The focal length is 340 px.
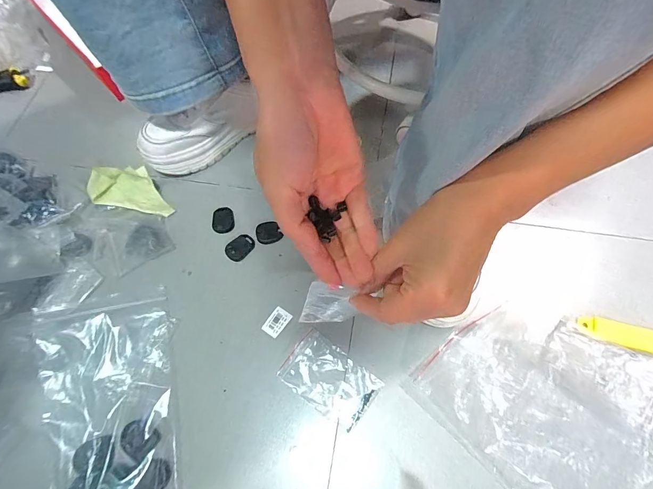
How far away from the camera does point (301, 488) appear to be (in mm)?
347

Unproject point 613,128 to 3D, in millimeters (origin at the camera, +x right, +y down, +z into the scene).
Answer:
(165, -66, 194)

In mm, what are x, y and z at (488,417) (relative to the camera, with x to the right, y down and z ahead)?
(173, 185, 361)

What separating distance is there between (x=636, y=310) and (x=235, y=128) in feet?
1.86

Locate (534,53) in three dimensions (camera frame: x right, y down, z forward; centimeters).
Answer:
(8.6, -7.9, 14.1)

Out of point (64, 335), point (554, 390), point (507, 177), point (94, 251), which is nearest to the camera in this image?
point (507, 177)

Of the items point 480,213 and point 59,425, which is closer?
point 480,213

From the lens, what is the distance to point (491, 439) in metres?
0.35

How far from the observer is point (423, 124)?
0.26 m

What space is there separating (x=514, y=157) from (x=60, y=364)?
1.600 ft

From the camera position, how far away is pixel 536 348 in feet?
1.26

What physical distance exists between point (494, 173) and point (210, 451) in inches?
14.90

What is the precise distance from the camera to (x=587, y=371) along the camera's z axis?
368 mm

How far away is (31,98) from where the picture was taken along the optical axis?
1.978ft

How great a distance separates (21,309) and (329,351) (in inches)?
14.55

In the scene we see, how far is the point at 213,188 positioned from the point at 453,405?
422mm

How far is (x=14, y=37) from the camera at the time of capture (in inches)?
25.39

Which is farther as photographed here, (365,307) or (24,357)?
(24,357)

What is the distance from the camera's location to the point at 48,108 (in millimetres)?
595

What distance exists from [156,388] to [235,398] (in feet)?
0.29

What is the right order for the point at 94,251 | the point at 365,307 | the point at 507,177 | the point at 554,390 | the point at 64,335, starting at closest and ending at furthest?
1. the point at 507,177
2. the point at 365,307
3. the point at 554,390
4. the point at 64,335
5. the point at 94,251

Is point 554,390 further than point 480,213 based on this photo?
Yes

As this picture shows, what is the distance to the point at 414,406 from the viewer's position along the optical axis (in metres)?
0.37
